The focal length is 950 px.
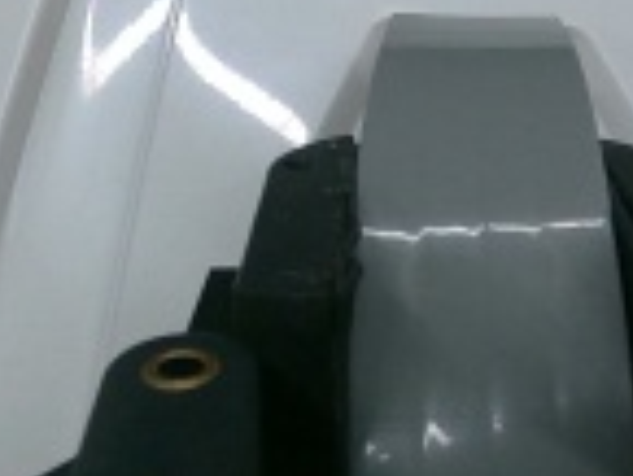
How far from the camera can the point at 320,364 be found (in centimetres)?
7.7

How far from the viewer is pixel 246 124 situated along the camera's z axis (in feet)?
0.60

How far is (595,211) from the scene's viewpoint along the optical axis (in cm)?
8.8

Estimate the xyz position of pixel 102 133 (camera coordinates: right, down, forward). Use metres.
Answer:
(-0.041, -0.020, 0.183)

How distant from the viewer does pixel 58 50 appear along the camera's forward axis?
0.629 ft

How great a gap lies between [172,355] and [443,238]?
1.11 inches

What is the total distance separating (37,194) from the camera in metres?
0.18

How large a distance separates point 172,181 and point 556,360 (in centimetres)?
10.9

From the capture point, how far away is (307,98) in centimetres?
18.6

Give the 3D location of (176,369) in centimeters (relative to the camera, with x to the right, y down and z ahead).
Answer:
(-1.1, 1.0, 7.5)

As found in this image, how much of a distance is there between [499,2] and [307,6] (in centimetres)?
4.1

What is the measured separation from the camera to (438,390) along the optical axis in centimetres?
8.4

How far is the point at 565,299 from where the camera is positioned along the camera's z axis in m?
0.09

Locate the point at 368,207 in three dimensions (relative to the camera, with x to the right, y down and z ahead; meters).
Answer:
(0.005, -0.003, 0.092)

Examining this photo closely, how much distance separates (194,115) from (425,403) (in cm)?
11.3

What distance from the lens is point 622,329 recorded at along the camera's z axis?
8.4 centimetres
